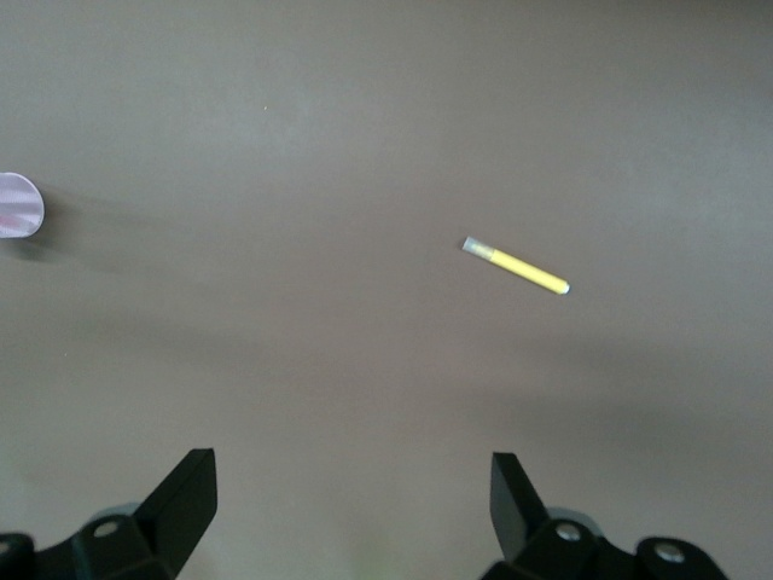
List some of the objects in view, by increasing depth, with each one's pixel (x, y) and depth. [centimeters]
- yellow marker: [558, 285], 54.5 cm
- white plastic cup: [22, 213], 56.1 cm

